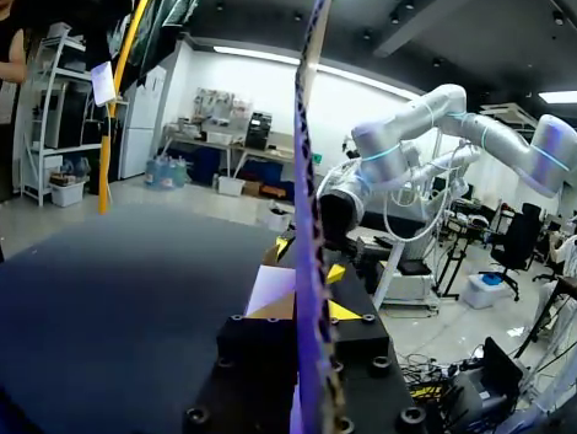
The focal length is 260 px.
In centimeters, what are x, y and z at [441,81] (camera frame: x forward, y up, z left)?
(396.6, 264.3, -300.8)

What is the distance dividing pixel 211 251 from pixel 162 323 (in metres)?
0.255

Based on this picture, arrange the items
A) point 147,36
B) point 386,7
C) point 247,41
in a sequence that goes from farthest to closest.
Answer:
point 247,41 > point 386,7 > point 147,36

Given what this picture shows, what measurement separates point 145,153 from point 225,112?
67.53 inches

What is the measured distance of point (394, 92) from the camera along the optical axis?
4491mm

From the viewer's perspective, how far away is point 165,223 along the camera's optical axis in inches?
24.70

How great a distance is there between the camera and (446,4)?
5.362 ft

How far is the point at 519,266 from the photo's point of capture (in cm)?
213.7

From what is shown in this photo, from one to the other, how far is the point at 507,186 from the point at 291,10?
6123 mm

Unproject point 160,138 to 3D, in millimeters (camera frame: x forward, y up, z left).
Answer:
(4132, 1374, 2341)

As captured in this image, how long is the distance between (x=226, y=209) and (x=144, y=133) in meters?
2.073

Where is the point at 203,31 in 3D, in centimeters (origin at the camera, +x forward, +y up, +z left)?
(381.8, 347.4, 169.8)

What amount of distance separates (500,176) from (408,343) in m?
5.586

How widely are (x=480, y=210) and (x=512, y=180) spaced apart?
171.6 cm

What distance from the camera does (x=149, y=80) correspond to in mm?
3304

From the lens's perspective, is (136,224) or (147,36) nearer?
(136,224)

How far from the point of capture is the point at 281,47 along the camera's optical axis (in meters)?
3.922

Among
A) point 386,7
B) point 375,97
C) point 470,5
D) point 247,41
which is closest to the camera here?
point 470,5

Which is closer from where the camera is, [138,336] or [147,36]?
[138,336]

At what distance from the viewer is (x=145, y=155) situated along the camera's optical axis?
3926 millimetres

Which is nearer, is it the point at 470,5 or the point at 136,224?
the point at 136,224

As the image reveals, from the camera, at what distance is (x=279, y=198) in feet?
14.233

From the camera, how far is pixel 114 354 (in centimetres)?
22.3
